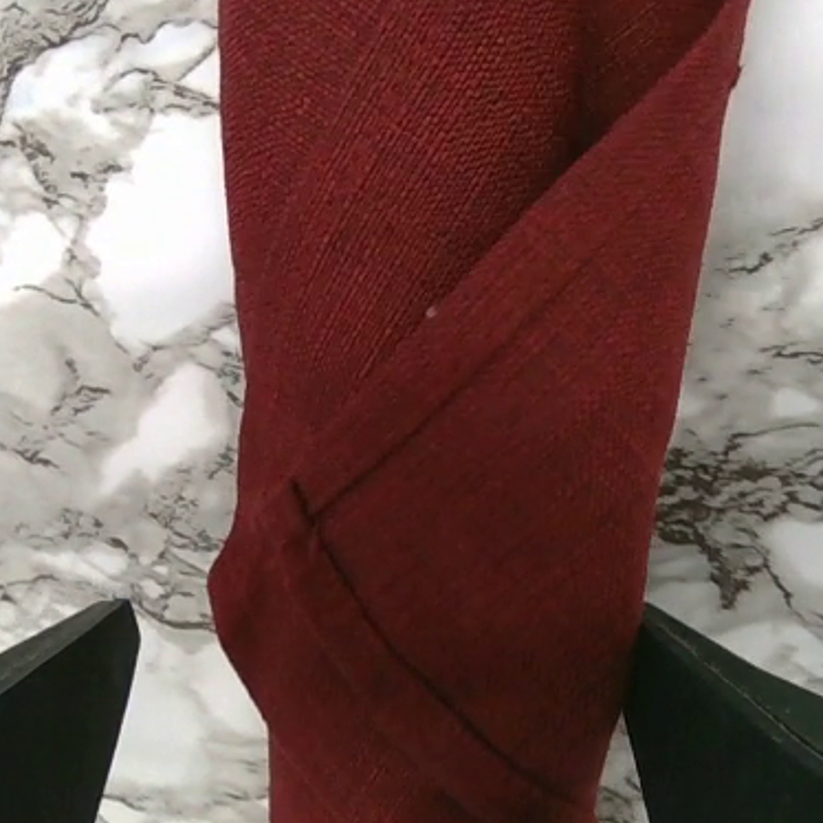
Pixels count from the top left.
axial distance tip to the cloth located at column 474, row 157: 29mm
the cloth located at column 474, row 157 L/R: Right
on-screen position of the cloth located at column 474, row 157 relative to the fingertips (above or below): Above
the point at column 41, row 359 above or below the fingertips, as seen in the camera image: Above
